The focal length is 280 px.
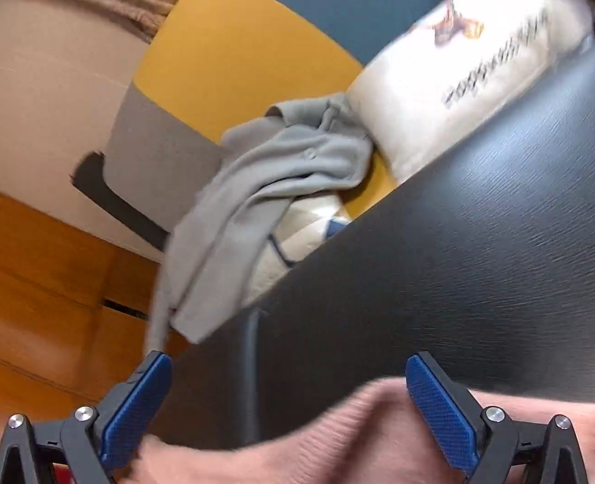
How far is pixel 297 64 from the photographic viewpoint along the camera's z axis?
53.5cm

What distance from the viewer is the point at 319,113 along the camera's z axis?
1.760 ft

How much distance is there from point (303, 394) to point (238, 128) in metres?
0.562

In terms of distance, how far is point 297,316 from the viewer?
0.700 ft

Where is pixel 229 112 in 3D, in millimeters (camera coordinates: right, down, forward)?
(-160, -313, 611)

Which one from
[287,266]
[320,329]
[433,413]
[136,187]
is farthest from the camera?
[136,187]

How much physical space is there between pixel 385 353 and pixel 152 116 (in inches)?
29.70

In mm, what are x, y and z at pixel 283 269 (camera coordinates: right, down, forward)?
(-24, 48, 488)

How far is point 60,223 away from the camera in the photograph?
1038 millimetres

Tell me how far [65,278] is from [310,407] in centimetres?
129.0

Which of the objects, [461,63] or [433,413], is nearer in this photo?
[433,413]

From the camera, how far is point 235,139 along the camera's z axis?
22.95 inches

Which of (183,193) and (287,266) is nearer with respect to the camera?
(287,266)

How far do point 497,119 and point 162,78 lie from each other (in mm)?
709

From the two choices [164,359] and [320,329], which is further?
[320,329]

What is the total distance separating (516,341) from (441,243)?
69mm

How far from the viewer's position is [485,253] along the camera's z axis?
11.8 cm

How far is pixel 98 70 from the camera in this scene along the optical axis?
0.655 metres

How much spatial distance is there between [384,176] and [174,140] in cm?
53.7

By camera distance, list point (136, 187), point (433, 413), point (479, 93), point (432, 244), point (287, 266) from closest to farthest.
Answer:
point (433, 413), point (432, 244), point (479, 93), point (287, 266), point (136, 187)

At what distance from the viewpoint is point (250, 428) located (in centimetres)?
19.6

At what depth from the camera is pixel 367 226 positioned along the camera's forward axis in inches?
7.64

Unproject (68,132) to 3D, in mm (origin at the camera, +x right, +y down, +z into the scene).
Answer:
(-888, -460, 768)
